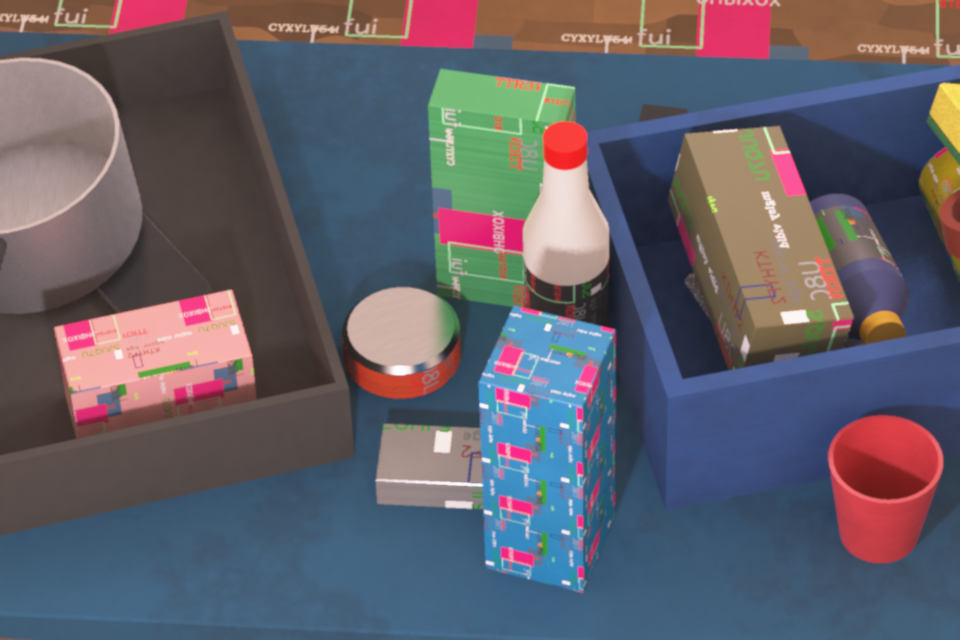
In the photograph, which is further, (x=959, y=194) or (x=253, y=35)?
(x=253, y=35)

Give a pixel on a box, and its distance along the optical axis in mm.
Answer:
(756, 248), 2460 mm

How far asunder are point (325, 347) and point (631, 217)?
10.75 inches

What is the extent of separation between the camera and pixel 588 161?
2533mm

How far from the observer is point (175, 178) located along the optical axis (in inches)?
106.15

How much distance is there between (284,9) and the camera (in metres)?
4.047

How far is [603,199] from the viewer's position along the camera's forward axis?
2.507 metres

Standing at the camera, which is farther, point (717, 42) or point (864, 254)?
point (717, 42)

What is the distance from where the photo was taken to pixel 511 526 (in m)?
2.395

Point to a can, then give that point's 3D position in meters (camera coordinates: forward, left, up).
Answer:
(401,343), at (2.534, 0.056, -0.017)

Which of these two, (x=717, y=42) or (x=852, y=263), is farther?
(x=717, y=42)

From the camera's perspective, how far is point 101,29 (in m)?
4.032

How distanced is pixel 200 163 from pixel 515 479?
18.90 inches

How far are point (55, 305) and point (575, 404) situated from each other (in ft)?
1.626

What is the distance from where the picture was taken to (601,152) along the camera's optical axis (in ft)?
8.330

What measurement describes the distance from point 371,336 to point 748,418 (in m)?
0.294

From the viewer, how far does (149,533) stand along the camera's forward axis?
2468mm

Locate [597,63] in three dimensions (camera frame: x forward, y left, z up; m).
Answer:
(2.774, -0.092, 0.201)

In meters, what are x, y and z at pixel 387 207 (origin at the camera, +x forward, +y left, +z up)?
(2.674, 0.070, 0.085)
